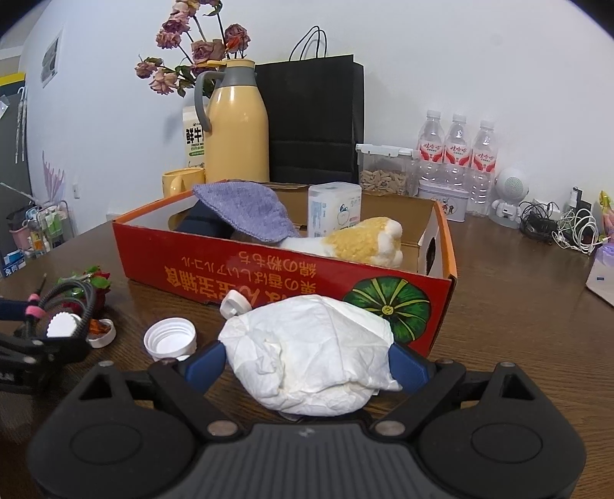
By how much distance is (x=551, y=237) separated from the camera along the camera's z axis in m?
0.45

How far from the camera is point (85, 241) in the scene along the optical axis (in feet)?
1.33

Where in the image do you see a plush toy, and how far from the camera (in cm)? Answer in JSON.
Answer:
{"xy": [368, 242], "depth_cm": 20.9}

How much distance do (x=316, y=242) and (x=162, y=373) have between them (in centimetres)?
16.8

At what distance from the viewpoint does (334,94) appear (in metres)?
0.50

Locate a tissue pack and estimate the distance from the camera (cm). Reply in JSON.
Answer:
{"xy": [334, 207], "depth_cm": 29.5}

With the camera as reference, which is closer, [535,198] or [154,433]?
[154,433]

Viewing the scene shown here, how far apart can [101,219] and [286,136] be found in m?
1.19

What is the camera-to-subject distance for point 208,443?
1.97 inches

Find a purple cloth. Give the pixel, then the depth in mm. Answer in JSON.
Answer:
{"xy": [246, 207], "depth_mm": 281}

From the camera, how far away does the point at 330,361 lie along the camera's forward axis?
0.382ft

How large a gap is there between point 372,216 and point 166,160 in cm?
83.6

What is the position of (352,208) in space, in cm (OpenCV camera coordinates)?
(5.0, -7.8, 31.3)

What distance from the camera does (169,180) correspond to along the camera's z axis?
19.79 inches

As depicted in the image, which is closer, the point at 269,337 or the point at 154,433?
the point at 154,433

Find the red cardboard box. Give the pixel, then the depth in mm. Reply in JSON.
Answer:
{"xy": [269, 276], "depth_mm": 199}

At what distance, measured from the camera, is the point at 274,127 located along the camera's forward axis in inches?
23.13

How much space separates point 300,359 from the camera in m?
0.12

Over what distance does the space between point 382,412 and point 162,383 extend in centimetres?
12.8

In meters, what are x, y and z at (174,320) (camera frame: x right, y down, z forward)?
(-0.102, 0.033, 0.200)

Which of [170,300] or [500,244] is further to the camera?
[500,244]
